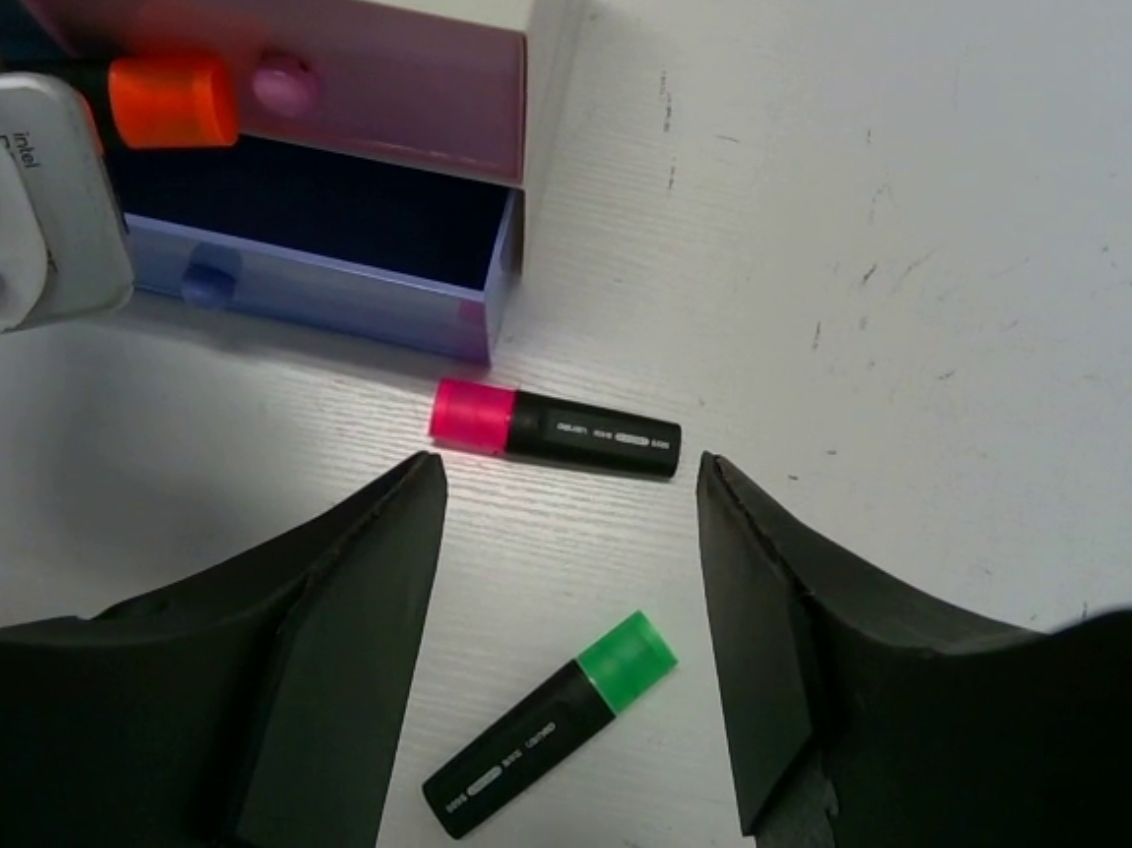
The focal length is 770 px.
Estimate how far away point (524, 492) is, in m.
0.327
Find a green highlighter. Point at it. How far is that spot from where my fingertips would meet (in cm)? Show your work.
Where the fingertips would meet: pixel (570, 473), depth ≈ 14.9 cm
Green highlighter: pixel (627, 662), depth ≈ 29.8 cm
Ahead = object depth - fingertip depth = 29.8 - 14.9 = 14.9 cm
Right of the fingertips ≈ 1.6 cm
Down from the fingertips ≈ 9.0 cm
Distance = sqrt(ahead^2 + right^2 + down^2) = sqrt(14.9^2 + 1.6^2 + 9.0^2) = 17.5 cm
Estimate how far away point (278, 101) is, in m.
0.235
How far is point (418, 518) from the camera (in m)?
0.128
